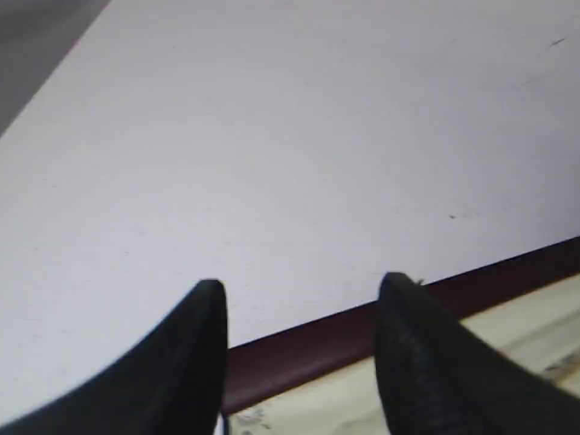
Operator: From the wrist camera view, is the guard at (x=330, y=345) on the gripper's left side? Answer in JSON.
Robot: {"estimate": false}
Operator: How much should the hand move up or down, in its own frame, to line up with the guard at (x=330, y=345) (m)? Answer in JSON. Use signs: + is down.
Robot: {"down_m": 0.091}
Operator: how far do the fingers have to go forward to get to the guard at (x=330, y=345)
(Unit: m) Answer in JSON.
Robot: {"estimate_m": 0.114}
